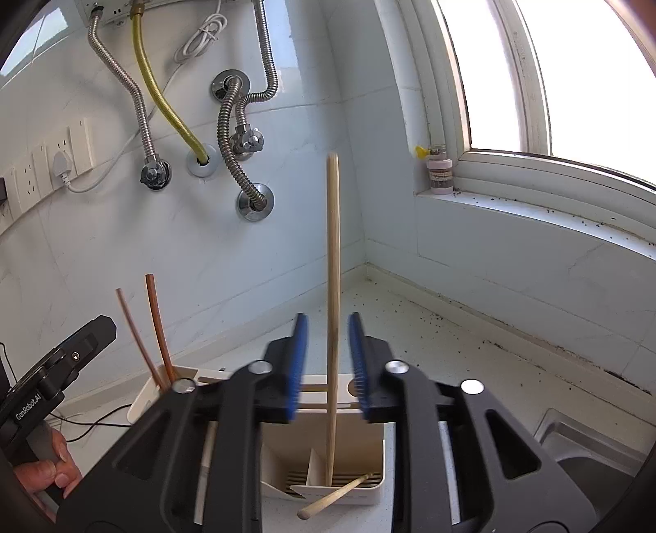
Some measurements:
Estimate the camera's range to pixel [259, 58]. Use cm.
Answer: 32.2 cm
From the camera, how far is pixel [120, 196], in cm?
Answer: 28.0 cm
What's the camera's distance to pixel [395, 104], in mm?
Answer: 341 mm
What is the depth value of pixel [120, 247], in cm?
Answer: 30.1 cm
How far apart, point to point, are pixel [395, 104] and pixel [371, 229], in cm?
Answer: 26.9 cm
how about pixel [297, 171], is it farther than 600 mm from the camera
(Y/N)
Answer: N
